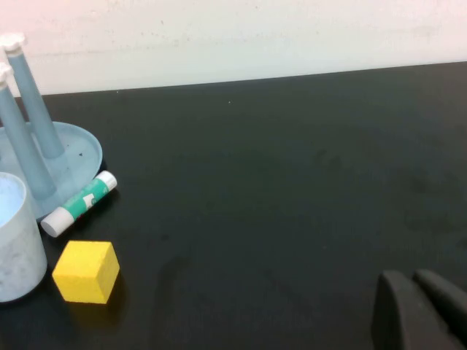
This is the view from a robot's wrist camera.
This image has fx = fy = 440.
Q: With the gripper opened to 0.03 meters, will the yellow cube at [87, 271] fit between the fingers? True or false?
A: False
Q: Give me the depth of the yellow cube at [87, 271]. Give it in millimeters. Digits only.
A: 287
